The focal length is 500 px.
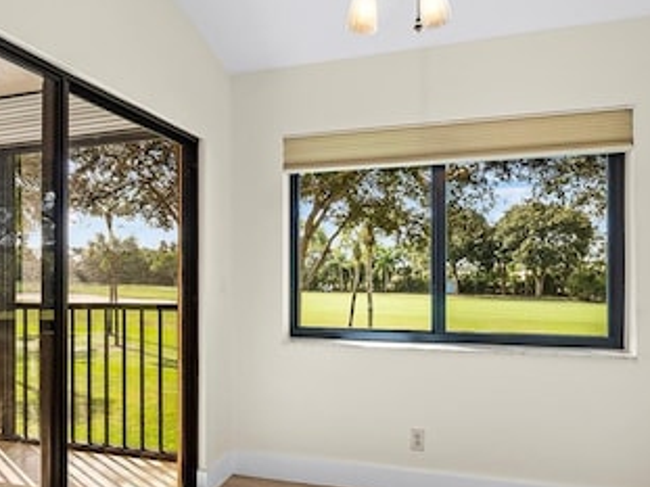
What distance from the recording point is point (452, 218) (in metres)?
2.91

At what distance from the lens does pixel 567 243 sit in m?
2.74

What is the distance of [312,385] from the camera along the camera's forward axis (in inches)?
116

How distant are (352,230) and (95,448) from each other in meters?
1.78

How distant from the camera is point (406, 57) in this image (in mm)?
2842

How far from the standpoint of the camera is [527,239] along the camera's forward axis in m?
2.78

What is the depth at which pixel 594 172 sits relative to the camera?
8.87 feet

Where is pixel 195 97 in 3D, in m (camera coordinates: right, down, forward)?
(-0.70, -0.77, 2.75)

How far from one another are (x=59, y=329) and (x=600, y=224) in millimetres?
2631

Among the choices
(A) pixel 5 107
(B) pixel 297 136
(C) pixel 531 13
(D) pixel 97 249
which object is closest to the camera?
(A) pixel 5 107

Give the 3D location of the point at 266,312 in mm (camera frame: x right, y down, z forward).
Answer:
(-357, 431, 3044)

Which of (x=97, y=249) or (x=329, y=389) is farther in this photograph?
(x=329, y=389)

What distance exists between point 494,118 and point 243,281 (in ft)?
5.58

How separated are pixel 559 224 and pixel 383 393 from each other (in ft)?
4.39

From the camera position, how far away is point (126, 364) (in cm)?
246

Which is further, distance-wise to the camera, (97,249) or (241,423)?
(241,423)

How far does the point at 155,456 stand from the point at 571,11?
314 cm

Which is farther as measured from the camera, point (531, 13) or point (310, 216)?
point (310, 216)

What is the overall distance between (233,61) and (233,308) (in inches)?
57.6

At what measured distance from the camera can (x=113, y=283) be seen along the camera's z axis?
7.45ft

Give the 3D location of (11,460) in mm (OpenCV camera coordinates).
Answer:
(-1092, 763, 1711)

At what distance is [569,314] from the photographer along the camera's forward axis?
2702 mm

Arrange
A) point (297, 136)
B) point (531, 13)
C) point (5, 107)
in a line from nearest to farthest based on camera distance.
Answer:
point (5, 107) < point (531, 13) < point (297, 136)
